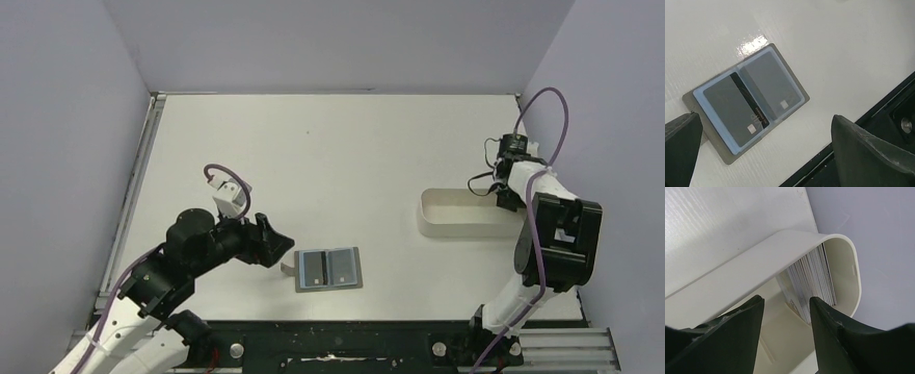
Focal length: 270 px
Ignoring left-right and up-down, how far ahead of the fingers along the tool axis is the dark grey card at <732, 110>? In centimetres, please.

10.9 cm.

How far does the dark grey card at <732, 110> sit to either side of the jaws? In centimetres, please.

Left: 5.0 cm.

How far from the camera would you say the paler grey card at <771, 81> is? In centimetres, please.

37.1 cm.

